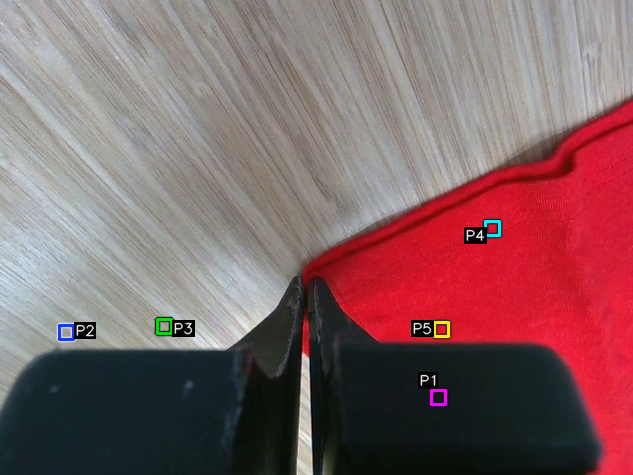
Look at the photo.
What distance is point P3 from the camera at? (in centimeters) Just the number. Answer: 15.6
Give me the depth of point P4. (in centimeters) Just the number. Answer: 14.4
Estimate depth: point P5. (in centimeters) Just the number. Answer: 17.3
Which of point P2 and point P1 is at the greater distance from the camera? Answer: point P2
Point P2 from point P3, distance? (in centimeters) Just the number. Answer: 3.8
